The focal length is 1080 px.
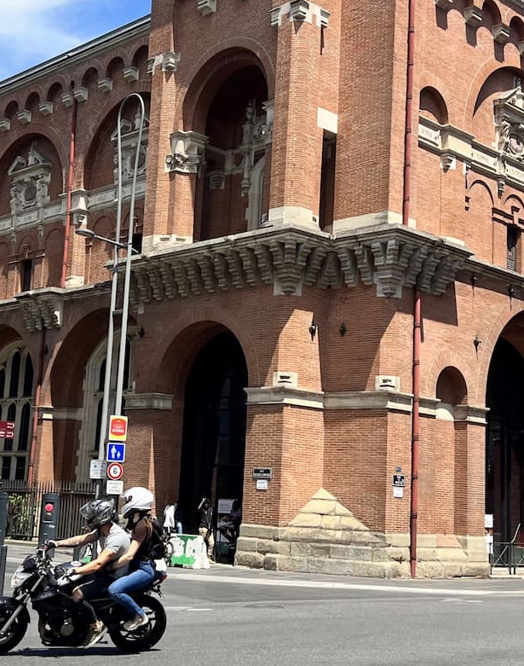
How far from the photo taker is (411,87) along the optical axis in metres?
29.5

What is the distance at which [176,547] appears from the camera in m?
27.7

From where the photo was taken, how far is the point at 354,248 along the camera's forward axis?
28.3m

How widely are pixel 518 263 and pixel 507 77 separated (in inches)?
243

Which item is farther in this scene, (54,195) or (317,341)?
(54,195)

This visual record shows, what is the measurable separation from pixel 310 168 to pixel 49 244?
1478cm

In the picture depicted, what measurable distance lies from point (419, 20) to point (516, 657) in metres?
22.2

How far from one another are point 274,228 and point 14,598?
59.6ft

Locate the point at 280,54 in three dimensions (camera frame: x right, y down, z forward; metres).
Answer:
(0.52, -7.82, 29.85)

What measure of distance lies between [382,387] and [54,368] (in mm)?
14253

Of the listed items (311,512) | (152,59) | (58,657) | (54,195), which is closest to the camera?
(58,657)

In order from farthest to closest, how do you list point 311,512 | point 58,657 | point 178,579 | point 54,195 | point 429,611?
point 54,195, point 311,512, point 178,579, point 429,611, point 58,657

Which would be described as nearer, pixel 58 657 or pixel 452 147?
pixel 58 657

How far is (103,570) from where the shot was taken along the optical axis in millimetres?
11266

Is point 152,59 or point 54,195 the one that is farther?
point 54,195

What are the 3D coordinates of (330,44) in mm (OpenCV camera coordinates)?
(1954, -8266, 30495)

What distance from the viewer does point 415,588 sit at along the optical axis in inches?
955

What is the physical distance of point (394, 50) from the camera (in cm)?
2930

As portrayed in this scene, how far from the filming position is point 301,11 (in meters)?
29.5

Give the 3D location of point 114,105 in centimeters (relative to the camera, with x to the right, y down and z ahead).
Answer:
(-530, -818, 3846)

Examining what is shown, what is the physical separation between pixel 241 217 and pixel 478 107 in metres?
8.22

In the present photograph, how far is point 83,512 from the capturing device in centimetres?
1217

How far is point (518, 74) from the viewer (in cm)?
3490
